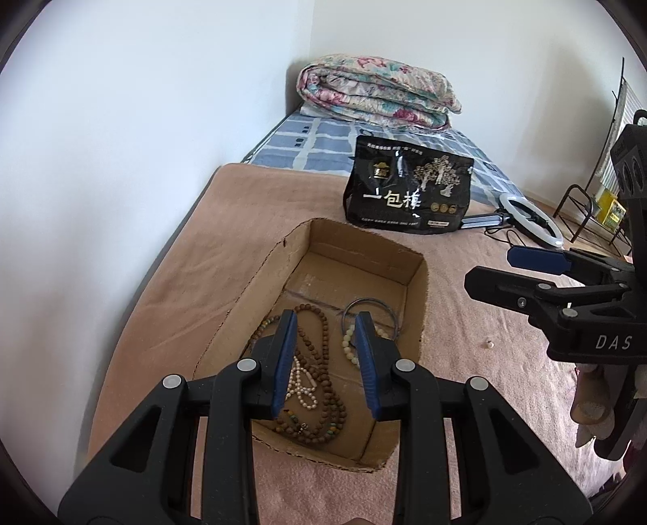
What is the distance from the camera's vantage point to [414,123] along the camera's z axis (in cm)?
97.8

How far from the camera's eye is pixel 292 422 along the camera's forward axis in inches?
7.82

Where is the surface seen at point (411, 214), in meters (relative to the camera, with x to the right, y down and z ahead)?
(0.156, -0.072, 0.424)

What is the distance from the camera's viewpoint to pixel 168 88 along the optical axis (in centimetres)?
26.2

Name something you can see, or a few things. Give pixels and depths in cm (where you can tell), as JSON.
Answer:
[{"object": "brown bead necklace", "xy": [327, 388]}, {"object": "pale bead bracelet", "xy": [347, 347]}, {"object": "small white bead", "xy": [489, 343], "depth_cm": 27.7}, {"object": "black printed bag", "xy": [409, 194], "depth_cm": 40.7}, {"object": "dark bangle", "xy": [372, 301]}, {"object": "open cardboard box", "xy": [416, 291], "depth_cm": 29.4}]

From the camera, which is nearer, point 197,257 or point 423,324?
point 423,324

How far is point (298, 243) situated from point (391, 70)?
37.37 inches

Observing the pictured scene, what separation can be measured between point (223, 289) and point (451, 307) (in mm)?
319

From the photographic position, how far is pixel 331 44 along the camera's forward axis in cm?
107.6

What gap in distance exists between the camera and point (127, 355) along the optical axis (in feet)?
0.697

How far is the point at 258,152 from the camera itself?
659 millimetres

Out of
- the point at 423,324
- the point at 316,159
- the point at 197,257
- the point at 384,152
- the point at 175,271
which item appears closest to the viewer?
the point at 423,324

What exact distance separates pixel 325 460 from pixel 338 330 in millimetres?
156

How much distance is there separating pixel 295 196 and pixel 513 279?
42.2 cm

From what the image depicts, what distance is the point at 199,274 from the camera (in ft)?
1.041

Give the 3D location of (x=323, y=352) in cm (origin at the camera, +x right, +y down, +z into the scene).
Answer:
(-0.1, 10.7, 25.8)

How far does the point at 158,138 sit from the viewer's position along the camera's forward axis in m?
0.284

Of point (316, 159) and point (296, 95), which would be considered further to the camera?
point (296, 95)
